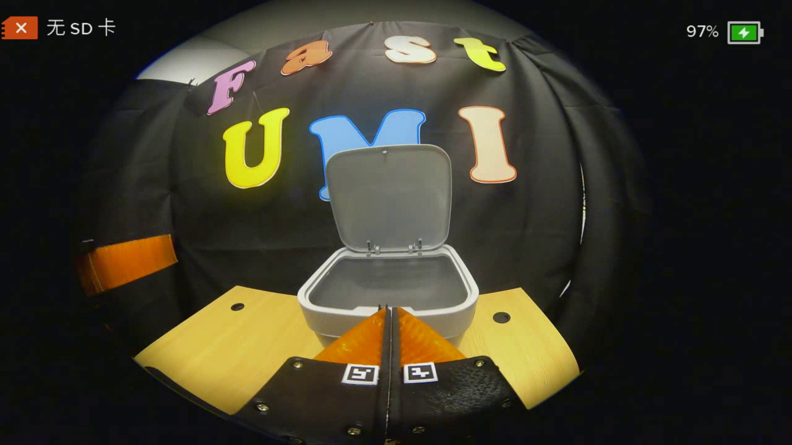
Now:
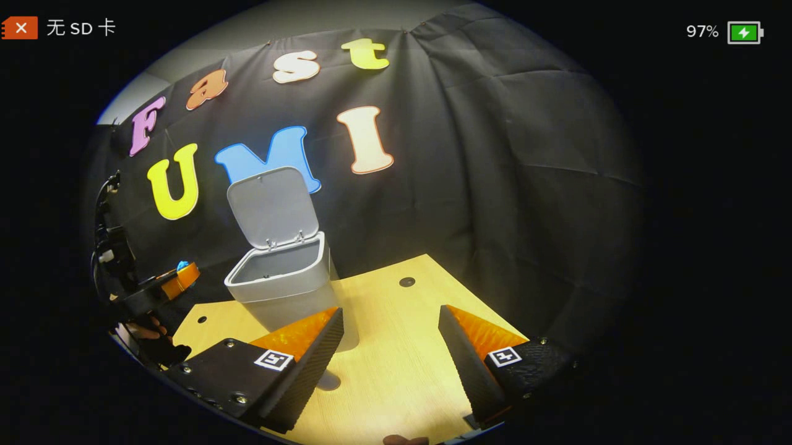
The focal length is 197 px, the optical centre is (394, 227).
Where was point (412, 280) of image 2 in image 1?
[507, 317]
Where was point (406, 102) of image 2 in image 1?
[530, 113]
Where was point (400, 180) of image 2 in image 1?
[517, 198]
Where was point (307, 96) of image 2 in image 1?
[424, 81]
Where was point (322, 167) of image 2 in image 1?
hidden
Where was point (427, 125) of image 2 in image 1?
[549, 143]
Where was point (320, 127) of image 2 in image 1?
[438, 117]
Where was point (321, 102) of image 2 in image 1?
[440, 91]
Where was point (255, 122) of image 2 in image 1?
[364, 97]
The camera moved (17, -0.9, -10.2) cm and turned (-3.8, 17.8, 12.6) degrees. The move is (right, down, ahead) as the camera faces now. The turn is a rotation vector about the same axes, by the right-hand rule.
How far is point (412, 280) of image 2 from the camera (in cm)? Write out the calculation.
Same point in image 1: (507, 317)
Lens distortion: too large to triangulate
Depth by eye ≈ 67.7 cm
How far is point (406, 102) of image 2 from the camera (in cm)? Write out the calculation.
Same point in image 1: (530, 113)
Lens distortion: too large to triangulate
Depth by eye ≈ 65.6 cm
